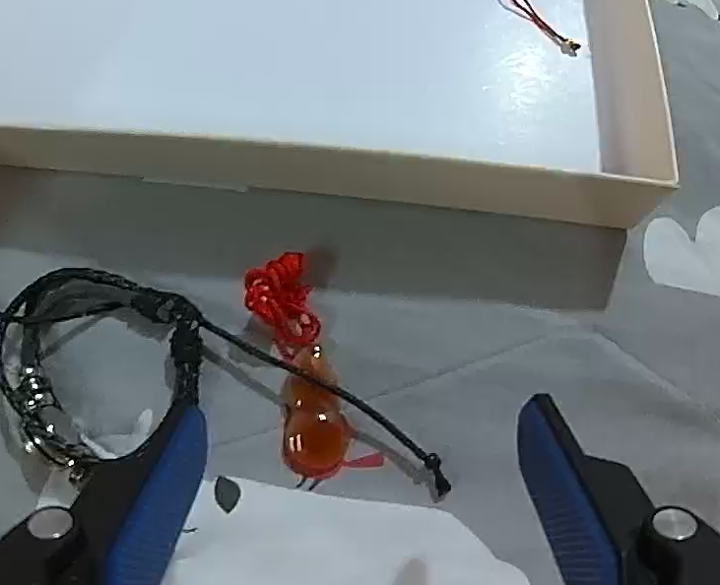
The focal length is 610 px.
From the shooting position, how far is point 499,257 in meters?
0.184

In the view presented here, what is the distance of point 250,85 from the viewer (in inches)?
7.77

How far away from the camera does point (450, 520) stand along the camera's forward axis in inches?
6.41

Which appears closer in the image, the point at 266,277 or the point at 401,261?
the point at 266,277

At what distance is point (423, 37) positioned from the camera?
0.204 meters

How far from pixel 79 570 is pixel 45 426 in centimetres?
9.7

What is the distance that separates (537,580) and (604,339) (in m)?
0.076

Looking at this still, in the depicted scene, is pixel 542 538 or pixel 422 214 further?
pixel 422 214

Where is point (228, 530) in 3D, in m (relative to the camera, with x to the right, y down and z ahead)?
(-0.037, 0.068, 0.160)

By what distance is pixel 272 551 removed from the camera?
159mm

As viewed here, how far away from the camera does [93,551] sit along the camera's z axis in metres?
0.073

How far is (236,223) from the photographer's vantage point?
18.4 cm

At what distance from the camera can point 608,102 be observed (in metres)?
0.196

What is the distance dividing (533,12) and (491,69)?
3.4cm

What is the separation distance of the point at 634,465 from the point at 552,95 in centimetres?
12.8

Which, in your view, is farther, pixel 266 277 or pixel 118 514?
pixel 266 277

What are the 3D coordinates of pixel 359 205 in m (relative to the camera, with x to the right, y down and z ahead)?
(0.000, -0.027, 0.187)

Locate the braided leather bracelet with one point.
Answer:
[100, 356]

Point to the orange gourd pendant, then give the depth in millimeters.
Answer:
(312, 415), 167 millimeters
